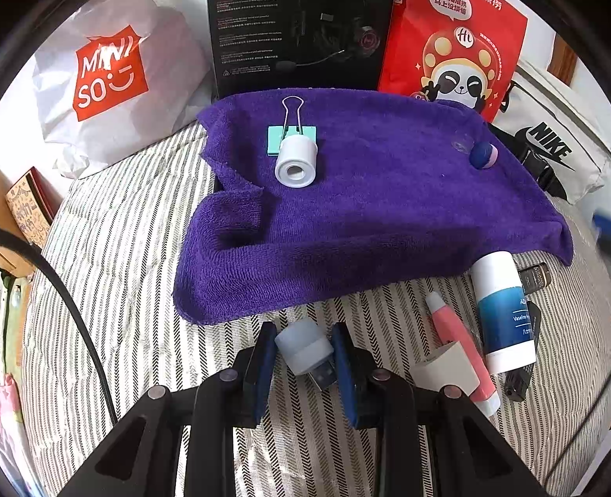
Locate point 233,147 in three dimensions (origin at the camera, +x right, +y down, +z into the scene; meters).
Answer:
(-0.054, -0.077, 0.165)

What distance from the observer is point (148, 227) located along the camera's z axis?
160 millimetres

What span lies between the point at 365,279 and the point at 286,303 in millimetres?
45

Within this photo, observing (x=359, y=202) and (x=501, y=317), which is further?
(x=359, y=202)

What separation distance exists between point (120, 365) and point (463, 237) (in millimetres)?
222

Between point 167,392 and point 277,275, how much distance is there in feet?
0.229

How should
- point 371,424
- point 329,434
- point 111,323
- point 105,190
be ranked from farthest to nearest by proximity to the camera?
point 105,190, point 111,323, point 329,434, point 371,424

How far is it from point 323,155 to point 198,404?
198mm

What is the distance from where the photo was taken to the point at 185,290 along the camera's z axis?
0.118m

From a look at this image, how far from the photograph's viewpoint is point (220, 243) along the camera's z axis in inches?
4.16

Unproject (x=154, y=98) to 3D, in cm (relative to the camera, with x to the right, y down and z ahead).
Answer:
(-15.1, -15.7, 17.3)

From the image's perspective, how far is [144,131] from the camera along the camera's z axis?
0.199 m

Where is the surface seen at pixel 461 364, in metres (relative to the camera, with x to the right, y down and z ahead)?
(0.078, 0.056, 0.090)

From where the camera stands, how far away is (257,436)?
9.1 centimetres

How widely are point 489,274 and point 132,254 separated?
24.8 centimetres

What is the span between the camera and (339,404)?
0.102 metres

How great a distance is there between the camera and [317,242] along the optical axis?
0.109m

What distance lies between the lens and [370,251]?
112mm

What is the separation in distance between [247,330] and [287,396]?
42 millimetres

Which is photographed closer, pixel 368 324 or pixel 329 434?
pixel 329 434

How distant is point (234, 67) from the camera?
0.706 ft

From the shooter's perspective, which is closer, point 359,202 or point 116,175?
point 359,202

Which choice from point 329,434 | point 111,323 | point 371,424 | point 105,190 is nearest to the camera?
point 371,424
